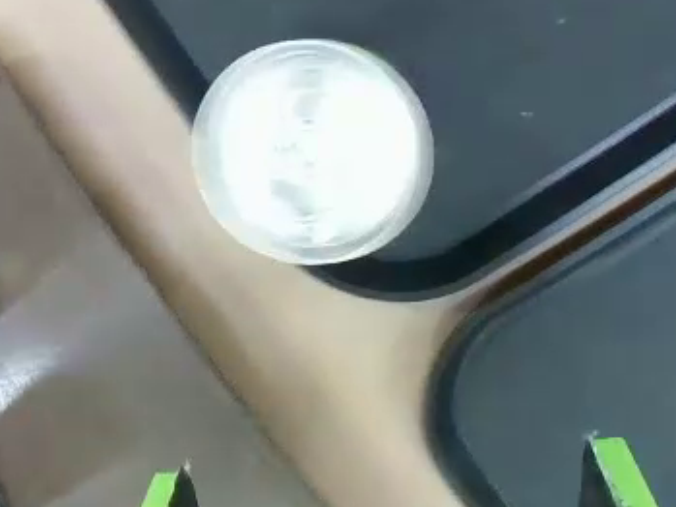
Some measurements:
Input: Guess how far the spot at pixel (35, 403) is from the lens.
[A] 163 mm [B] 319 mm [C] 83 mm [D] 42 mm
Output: B
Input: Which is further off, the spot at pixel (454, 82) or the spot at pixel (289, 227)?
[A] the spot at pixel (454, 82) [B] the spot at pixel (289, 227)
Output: A
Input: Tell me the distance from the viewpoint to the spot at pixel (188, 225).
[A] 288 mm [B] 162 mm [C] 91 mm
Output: A
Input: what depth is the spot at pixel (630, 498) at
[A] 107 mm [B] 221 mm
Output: A
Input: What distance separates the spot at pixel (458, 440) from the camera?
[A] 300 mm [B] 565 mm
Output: A
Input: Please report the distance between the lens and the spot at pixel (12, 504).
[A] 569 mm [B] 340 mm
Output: B
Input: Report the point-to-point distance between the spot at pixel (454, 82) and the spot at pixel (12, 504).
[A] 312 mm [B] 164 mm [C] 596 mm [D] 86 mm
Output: A
